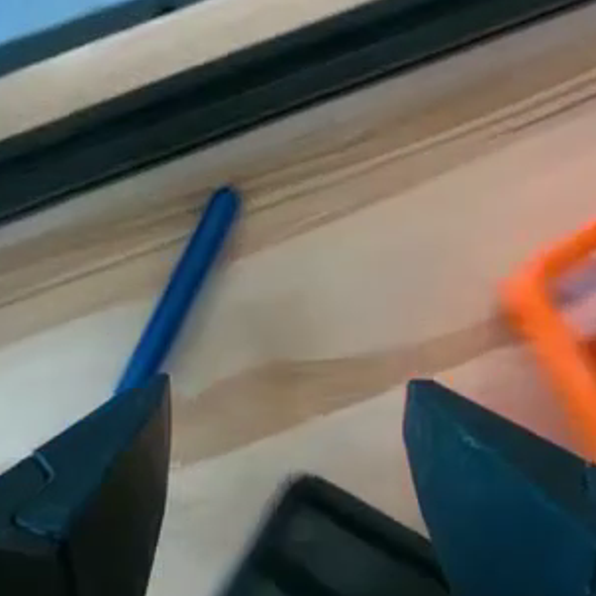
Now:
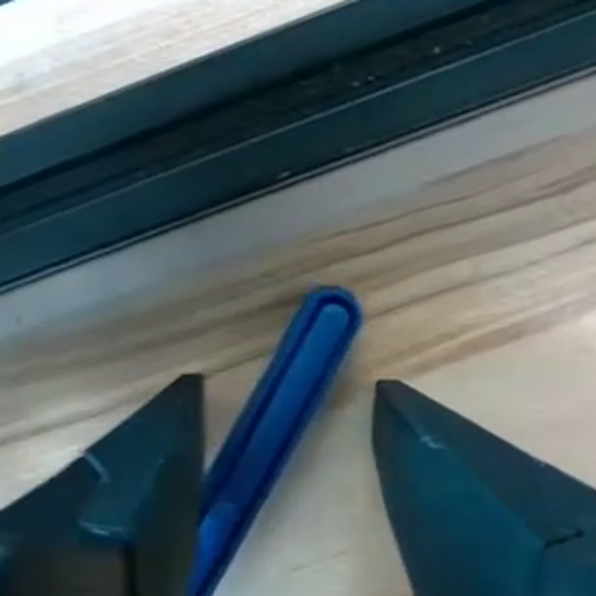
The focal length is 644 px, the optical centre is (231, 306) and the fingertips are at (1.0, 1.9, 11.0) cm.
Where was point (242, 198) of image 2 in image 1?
[188, 145]
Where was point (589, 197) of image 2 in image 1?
[360, 151]
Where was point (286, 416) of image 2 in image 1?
[197, 265]
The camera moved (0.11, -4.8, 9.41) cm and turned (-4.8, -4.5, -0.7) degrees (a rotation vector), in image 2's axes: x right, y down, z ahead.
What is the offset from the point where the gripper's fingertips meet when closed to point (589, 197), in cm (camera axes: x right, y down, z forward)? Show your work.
Same point in image 1: (360, 151)
Lens distortion: small
Corrected for the turn = (360, 151) rotated by (4.8, 4.5, 0.7) degrees = (420, 91)
Disparity in x = 420 - 589 = -169 px
Pixels from centre = 420 - 231 = 189 px
Depth = (focal length · move right - pixels from centre · move ahead) / disparity = (644 · 0.11 - 189 · 9.41) / (-169) = (70.84 - 1778.49) / (-169) = -1707.65 / (-169) = 10.1 cm
Right of the camera = (x - centre x) · depth / focal length = (589 - 231) · 10.1 / 644 = 5.6 cm
Down from the camera = (y - centre y) · depth / focal length = (197 - 306) · 10.1 / 644 = -1.7 cm
From the fingertips = (right, down, depth) - fingertips = (5.6, -1.7, 10.1) - (1.0, 1.9, 11.0) = (4.6, -3.6, -0.9) cm
Between the fingers? no
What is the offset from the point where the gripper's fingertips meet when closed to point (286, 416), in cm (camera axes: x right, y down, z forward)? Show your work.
Same point in image 1: (197, 265)
Lens distortion: small
Corrected for the turn = (197, 265) rotated by (4.8, 4.5, 0.7) degrees = (248, 210)
Disparity in y = 210 - 416 = -206 px
Pixels from centre = 210 - 306 = -96 px
Depth = (focal length · move down - pixels from centre · move ahead) / disparity = (644 · (-4.8) - (-96) · 9.41) / (-206) = (-3091.2 - (-903.36)) / (-206) = -2187.84 / (-206) = 10.6 cm
Right of the camera = (x - centre x) · depth / focal length = (286 - 231) · 10.6 / 644 = 0.9 cm
Down from the camera = (y - centre y) · depth / focal length = (416 - 306) · 10.6 / 644 = 1.8 cm
From the fingertips = (right, down, depth) - fingertips = (0.9, 1.8, 10.6) - (1.0, 1.9, 11.0) = (-0.1, -0.1, -0.4) cm
Between the fingers? yes
